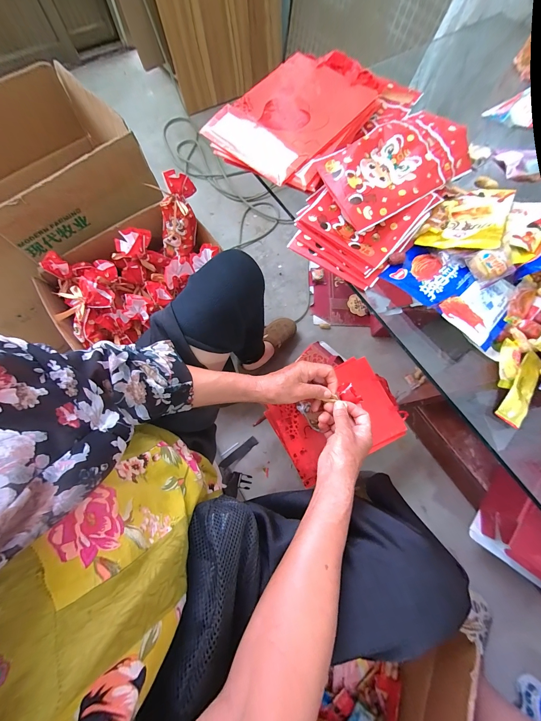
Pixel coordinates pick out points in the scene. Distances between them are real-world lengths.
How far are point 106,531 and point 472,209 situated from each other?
24.76 inches

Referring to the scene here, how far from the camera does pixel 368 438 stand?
377 mm

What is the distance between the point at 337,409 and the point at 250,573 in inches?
9.31

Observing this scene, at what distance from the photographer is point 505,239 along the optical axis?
0.365 metres

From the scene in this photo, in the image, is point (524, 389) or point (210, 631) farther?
point (524, 389)

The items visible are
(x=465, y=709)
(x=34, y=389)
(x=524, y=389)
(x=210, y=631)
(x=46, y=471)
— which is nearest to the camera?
(x=46, y=471)

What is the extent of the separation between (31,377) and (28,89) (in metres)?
0.929

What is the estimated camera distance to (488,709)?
467 millimetres

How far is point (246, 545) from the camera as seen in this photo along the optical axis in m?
0.318

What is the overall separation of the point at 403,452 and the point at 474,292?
0.582 meters

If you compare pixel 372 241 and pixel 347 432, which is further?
pixel 372 241

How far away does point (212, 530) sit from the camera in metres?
0.318

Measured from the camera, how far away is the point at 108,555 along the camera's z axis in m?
0.211

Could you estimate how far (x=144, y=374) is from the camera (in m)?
0.314

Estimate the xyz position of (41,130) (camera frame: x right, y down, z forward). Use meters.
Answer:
(-0.663, -0.664, 0.747)

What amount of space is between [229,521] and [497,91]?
1.149 metres

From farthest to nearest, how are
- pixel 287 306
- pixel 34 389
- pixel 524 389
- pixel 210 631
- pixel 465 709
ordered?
1. pixel 287 306
2. pixel 465 709
3. pixel 524 389
4. pixel 210 631
5. pixel 34 389

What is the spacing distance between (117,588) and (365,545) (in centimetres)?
26.2

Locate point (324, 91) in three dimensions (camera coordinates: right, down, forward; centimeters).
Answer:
(9.8, -49.1, 47.2)

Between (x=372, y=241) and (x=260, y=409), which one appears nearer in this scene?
(x=372, y=241)

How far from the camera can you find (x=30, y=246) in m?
0.572

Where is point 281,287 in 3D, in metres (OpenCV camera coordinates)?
(0.040, -0.264, 0.940)

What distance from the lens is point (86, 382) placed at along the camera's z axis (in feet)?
0.873
